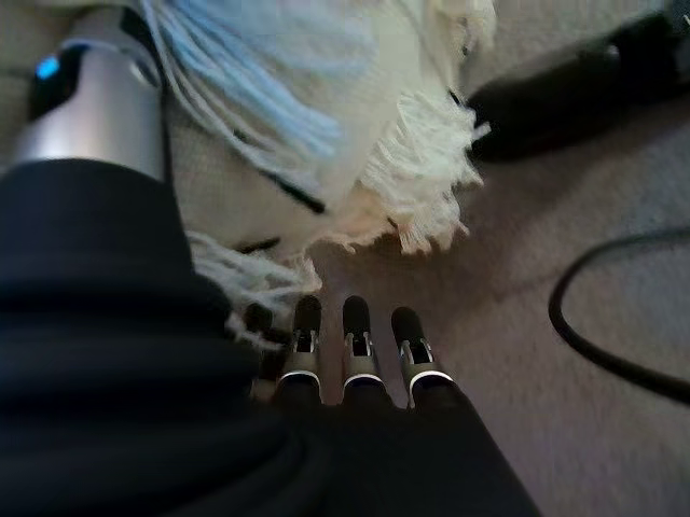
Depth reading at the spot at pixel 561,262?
The distance between the lens and the spot at pixel 561,262 is 11.4 in.
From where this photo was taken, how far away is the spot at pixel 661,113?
The estimated depth of the spot at pixel 661,113 from the camera is 10.4 in.
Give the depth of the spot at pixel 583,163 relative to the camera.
The camera is separated from the spot at pixel 583,163 by 11.2 in.
